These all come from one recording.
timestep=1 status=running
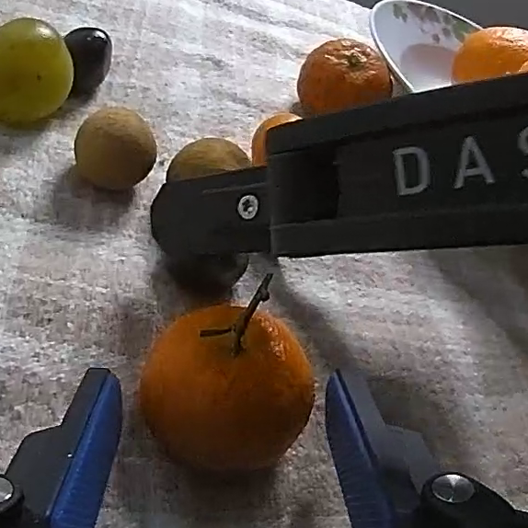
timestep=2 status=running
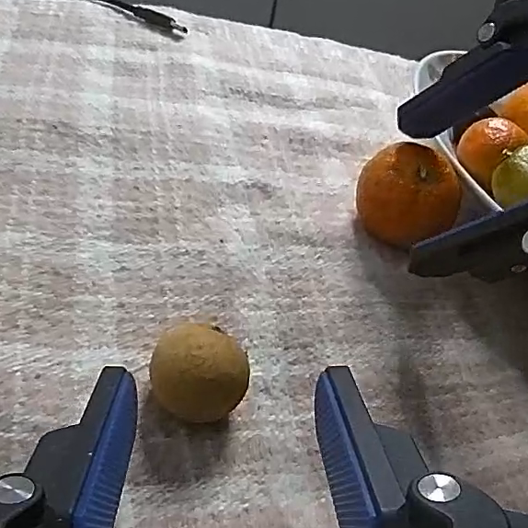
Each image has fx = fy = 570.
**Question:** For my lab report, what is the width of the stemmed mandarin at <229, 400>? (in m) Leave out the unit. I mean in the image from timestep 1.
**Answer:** 0.038

